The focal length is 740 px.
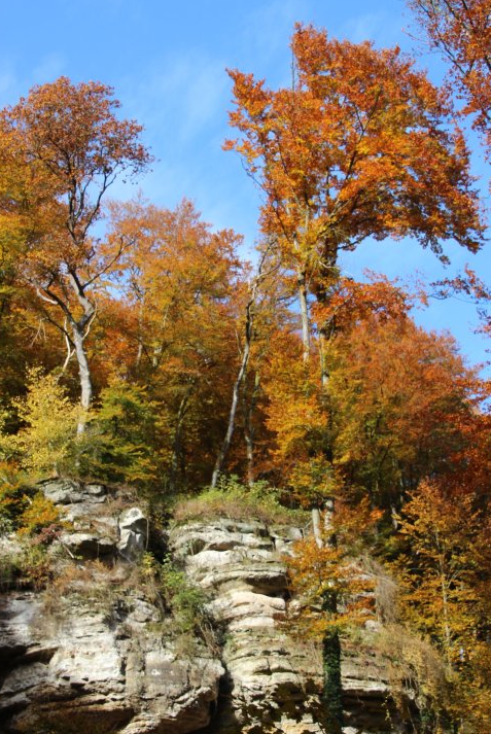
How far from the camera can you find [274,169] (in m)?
17.1

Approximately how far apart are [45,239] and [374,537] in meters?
12.5

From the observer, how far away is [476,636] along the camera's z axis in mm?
17560

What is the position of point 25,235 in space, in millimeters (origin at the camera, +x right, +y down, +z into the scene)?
(-6349, -3797, 21195)

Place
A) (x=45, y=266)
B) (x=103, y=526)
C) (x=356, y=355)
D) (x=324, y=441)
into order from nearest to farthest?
(x=324, y=441), (x=103, y=526), (x=45, y=266), (x=356, y=355)

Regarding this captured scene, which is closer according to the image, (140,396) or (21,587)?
(21,587)

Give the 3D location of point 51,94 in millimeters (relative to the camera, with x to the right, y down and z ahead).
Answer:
(-5416, -7630, 20669)

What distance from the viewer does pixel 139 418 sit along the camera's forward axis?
63.5 feet

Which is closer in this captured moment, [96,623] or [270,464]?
[96,623]

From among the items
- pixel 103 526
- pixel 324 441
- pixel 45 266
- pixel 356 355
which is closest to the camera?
pixel 324 441

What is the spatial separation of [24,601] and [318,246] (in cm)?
949

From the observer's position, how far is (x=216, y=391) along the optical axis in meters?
25.1

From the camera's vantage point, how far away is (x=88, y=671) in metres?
13.1

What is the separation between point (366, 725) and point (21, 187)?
54.6 feet

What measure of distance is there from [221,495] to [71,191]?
31.3 ft

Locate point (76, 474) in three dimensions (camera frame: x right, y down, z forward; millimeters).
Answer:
(-4022, 2550, 17483)

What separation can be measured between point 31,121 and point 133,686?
49.5 ft

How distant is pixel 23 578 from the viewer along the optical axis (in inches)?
573

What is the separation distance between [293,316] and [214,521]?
9883mm

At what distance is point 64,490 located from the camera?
16800 mm

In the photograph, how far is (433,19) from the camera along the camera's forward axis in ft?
45.9

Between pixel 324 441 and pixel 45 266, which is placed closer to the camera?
pixel 324 441

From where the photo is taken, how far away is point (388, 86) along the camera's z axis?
18.1m
